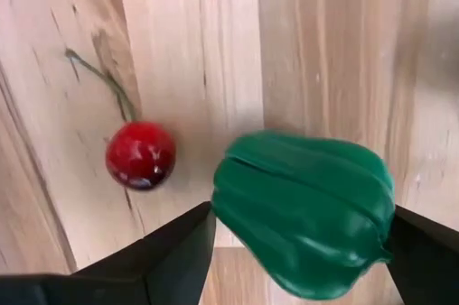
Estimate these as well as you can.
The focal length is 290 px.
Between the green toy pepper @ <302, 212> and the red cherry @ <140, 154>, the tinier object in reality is the red cherry.
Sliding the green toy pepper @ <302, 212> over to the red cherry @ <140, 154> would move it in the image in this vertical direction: up.
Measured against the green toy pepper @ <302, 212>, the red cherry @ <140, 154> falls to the left in the image.
